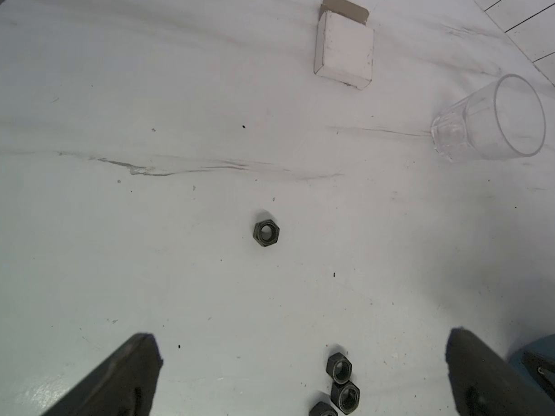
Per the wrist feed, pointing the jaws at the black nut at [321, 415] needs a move down.
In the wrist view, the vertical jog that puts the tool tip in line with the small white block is 2.2 inches up.
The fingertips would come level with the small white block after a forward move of 11.3 inches.
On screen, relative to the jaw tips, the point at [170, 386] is lower.
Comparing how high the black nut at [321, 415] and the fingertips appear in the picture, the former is lower.
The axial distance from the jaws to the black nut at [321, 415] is 3.4 inches.
